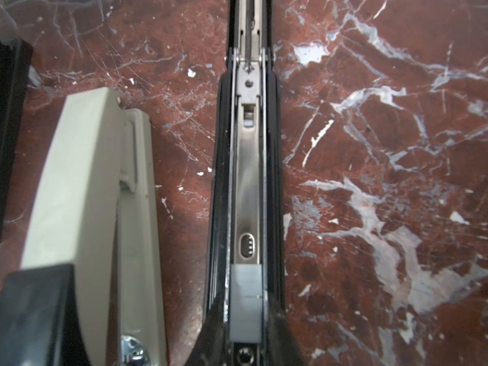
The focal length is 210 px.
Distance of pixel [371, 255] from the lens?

10.8 cm.

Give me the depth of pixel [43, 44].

15.6 cm.

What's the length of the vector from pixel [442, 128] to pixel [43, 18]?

28.7 cm.

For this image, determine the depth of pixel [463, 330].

9.8 cm.

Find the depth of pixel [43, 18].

16.1 cm.

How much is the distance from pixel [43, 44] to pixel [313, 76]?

20.2 cm.

